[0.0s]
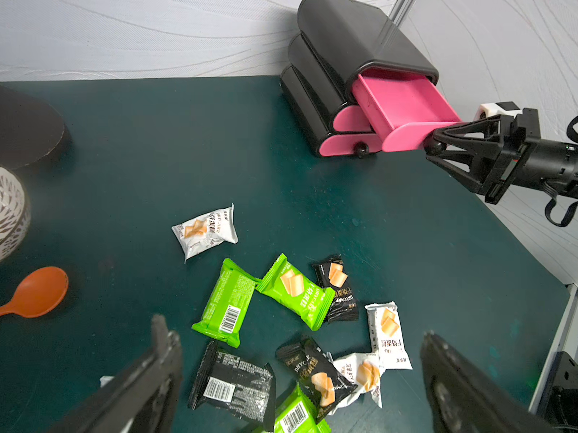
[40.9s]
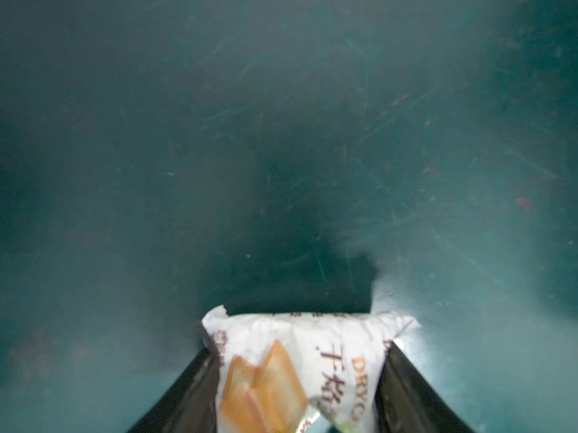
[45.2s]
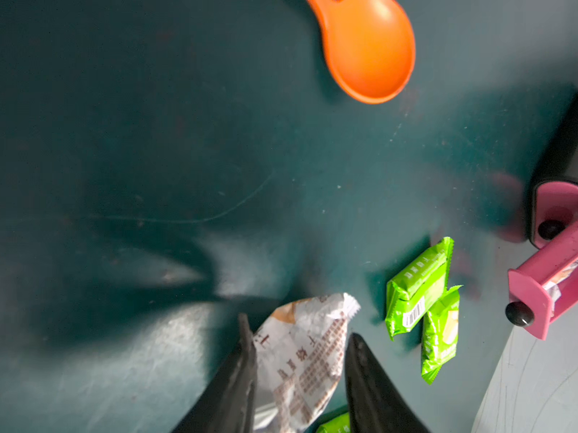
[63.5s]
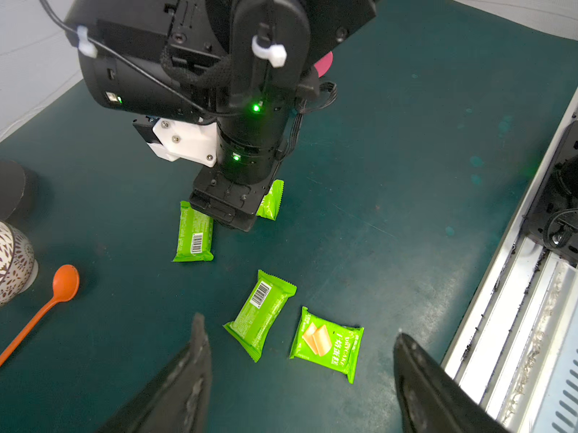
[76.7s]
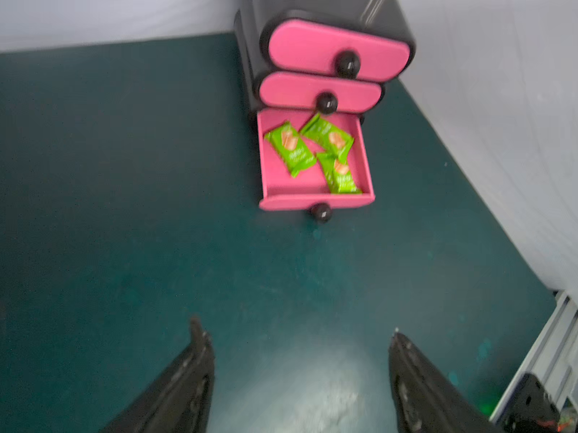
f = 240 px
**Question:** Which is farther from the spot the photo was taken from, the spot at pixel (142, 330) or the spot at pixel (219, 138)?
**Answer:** The spot at pixel (219, 138)

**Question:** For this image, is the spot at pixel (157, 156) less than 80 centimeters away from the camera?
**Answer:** Yes

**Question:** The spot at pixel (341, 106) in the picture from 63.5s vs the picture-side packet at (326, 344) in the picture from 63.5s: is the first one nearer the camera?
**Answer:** No

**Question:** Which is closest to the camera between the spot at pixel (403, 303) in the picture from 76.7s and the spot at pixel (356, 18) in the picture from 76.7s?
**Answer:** The spot at pixel (356, 18) in the picture from 76.7s

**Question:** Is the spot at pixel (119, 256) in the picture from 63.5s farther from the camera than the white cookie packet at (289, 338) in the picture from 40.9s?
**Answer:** Yes

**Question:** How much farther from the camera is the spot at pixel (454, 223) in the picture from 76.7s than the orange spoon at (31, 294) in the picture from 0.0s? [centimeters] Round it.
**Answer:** 21 centimeters

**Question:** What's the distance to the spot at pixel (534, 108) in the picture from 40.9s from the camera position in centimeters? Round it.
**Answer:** About 9 centimeters

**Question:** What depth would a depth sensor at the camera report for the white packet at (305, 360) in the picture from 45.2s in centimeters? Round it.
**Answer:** About 10 centimeters

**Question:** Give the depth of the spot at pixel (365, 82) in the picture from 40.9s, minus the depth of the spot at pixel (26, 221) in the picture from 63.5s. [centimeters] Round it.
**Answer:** -30 centimeters

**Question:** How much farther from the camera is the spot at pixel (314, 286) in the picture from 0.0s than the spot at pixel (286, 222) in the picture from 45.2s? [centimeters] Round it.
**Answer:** 19 centimeters

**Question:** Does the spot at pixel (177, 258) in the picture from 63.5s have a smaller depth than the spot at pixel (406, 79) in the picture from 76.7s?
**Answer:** Yes

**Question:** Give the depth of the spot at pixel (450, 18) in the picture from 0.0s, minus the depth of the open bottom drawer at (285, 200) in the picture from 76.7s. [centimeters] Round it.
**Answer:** 21 centimeters

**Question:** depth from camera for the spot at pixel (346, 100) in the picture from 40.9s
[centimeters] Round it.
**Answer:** About 9 centimeters

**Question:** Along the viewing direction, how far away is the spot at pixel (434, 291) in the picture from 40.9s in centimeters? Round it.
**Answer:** About 10 centimeters

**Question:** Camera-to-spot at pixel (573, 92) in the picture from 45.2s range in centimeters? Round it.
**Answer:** About 34 centimeters

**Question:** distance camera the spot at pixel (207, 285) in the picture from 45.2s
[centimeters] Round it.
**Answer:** About 10 centimeters

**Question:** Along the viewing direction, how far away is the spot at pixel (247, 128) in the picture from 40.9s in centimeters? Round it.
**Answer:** About 9 centimeters

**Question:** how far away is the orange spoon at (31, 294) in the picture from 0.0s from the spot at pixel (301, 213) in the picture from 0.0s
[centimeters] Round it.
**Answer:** About 30 centimeters

